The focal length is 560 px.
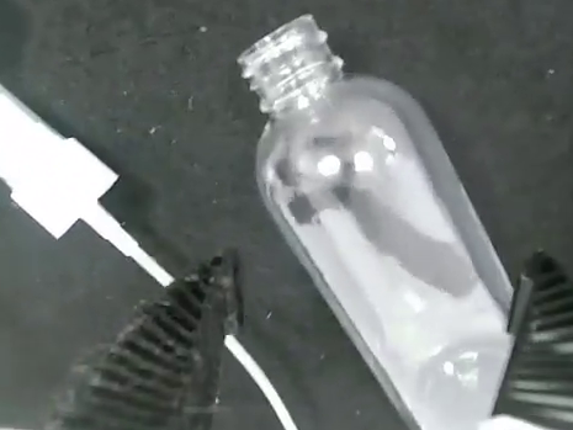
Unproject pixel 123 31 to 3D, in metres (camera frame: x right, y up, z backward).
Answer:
(-0.041, 0.046, -0.138)

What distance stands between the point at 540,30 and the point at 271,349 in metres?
0.124

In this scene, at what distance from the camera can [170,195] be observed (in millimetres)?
162

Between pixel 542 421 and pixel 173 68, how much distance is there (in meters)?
0.112

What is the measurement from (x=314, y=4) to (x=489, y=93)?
0.157 feet

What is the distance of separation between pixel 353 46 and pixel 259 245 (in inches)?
2.56

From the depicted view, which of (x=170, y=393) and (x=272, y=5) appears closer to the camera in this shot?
(x=170, y=393)

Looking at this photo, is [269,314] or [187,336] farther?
[269,314]

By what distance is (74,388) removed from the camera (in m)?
0.089

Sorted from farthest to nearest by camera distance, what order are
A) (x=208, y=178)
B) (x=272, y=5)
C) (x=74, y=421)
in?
(x=208, y=178) > (x=272, y=5) > (x=74, y=421)

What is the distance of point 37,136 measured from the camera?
0.146m

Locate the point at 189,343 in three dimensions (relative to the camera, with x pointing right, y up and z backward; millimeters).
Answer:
(-18, -23, -102)

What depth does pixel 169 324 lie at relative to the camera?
0.105 m

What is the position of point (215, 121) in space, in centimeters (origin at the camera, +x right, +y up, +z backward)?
(-1.9, 2.5, -14.8)

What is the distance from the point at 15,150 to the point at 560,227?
14.6cm

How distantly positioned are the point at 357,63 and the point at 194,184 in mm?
57

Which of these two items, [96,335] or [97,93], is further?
[96,335]

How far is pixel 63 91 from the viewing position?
149mm

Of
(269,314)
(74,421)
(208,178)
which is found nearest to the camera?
(74,421)

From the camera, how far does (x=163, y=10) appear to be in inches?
5.30

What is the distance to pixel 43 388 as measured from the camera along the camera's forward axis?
21.2 cm

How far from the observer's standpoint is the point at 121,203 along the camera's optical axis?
16.5cm

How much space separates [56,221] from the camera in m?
0.152
